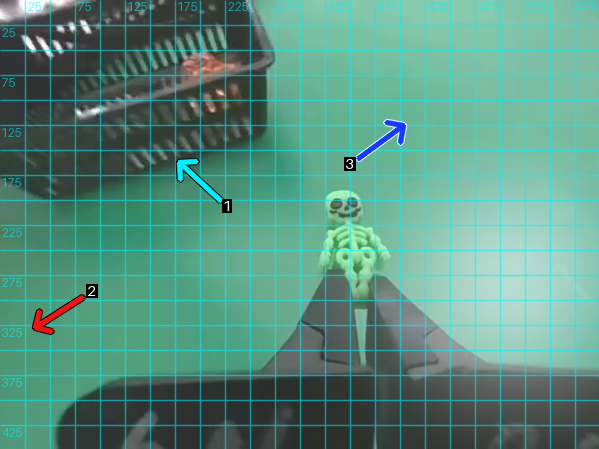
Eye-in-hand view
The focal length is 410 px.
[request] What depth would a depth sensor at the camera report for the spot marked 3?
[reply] 230 mm
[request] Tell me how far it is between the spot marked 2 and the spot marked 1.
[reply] 109 mm
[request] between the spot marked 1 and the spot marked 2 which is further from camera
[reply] the spot marked 1
